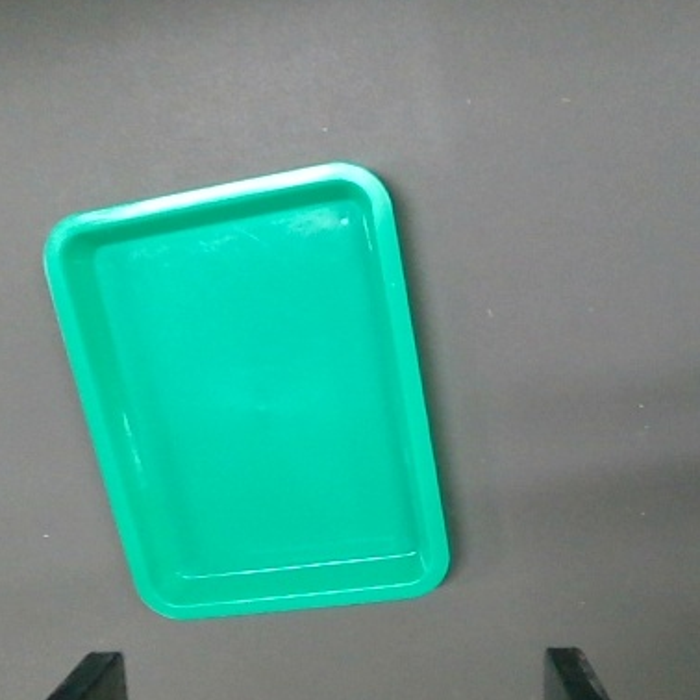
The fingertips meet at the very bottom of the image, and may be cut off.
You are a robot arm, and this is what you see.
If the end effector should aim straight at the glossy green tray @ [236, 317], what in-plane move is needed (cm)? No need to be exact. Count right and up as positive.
(-10, 11)

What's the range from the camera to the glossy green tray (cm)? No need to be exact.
55

